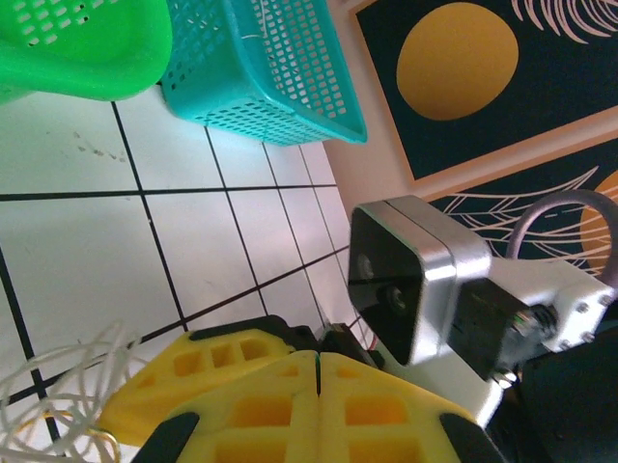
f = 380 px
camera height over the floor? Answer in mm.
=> The camera is at 222 mm.
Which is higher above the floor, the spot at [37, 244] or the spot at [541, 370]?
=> The spot at [541, 370] is higher.
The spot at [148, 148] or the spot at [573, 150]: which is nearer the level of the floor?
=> It's the spot at [148, 148].
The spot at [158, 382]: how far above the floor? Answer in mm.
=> Its height is 110 mm.
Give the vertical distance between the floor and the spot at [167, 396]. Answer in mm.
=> Its height is 115 mm.
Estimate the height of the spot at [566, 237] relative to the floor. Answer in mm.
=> Its height is 290 mm.
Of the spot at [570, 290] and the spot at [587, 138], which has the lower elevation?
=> The spot at [570, 290] is lower.
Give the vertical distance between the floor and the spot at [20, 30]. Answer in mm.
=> It's 19 mm up.
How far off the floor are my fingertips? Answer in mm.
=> The drop is 170 mm.
